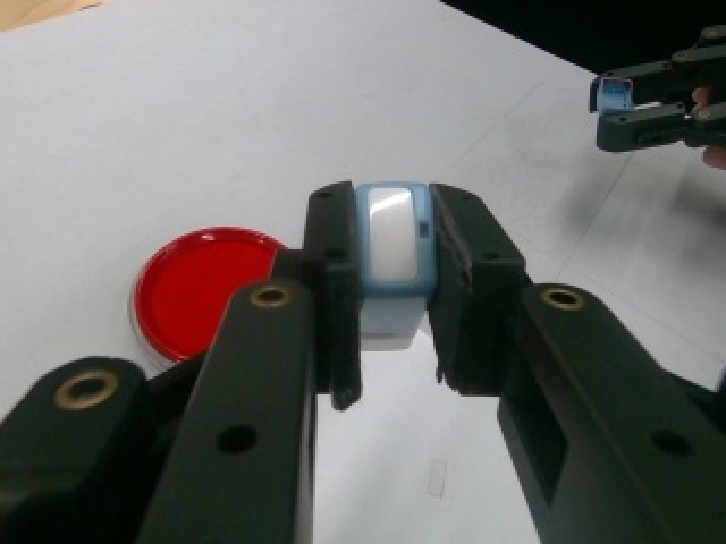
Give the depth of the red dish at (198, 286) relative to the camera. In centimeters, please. 21.7 centimeters.
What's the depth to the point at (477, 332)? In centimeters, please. 8.9 centimeters.
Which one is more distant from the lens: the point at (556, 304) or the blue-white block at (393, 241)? The blue-white block at (393, 241).
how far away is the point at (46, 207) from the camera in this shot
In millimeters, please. 244 millimeters.
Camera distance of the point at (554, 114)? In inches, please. 15.3 inches.
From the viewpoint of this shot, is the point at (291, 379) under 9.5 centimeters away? Yes.
